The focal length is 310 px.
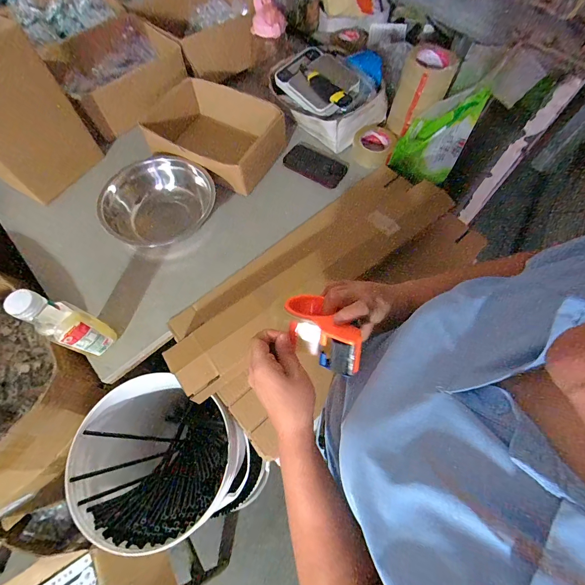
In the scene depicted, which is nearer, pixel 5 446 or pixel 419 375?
pixel 419 375

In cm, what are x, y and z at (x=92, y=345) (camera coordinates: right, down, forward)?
(-36.4, 9.6, 56.1)

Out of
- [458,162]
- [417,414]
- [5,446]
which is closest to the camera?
[417,414]

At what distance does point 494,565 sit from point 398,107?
864 millimetres

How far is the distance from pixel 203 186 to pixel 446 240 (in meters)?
0.589

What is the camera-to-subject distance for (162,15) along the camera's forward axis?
1.101 m

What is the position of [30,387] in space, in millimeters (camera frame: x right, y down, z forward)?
(-652, 237, 765)

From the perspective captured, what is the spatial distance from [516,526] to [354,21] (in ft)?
4.387

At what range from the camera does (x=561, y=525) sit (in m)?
0.146

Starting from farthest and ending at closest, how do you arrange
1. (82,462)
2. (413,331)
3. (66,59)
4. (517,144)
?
(66,59) → (517,144) → (82,462) → (413,331)

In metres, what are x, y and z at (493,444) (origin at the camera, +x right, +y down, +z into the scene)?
(0.131, 0.099, 0.201)

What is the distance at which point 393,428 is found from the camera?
0.265 m

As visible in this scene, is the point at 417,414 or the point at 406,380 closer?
the point at 417,414

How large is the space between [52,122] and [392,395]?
933mm

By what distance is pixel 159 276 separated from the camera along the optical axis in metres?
0.707

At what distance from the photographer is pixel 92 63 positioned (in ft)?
3.100

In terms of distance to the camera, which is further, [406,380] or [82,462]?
[82,462]

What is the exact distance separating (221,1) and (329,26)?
377mm

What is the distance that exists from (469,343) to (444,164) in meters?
0.796

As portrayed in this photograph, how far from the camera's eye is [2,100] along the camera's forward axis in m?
0.644

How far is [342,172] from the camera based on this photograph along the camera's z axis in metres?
0.796

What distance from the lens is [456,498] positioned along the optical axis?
0.198 m

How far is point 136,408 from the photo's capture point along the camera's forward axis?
0.683 metres
